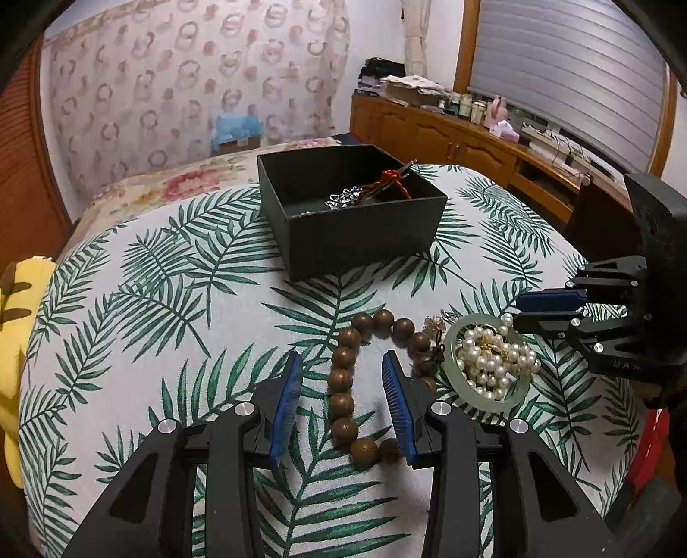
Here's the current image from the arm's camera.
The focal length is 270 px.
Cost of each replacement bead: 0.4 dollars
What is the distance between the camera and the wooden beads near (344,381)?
Around 131 mm
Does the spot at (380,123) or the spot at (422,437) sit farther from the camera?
The spot at (380,123)
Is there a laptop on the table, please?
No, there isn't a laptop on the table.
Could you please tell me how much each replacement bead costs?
Each replacement bead costs 0.4 dollars.
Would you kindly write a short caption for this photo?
Robot grippers reach towards beaded jewellery on a table in a home.
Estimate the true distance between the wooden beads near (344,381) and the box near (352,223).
Around 98 mm
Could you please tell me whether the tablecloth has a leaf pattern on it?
Yes, the tablecloth is printed with green leaves.
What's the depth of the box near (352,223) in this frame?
Around 172 mm
